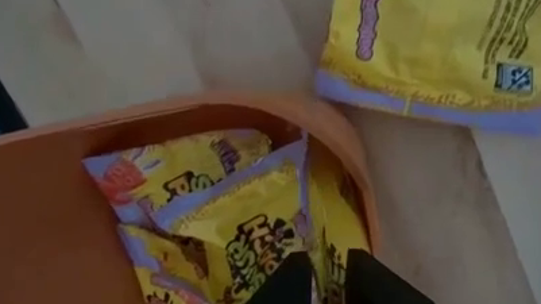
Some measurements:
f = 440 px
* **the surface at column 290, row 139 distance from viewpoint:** 17.4 cm
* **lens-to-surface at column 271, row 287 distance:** 8.0 cm
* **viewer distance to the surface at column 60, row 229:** 18.3 cm
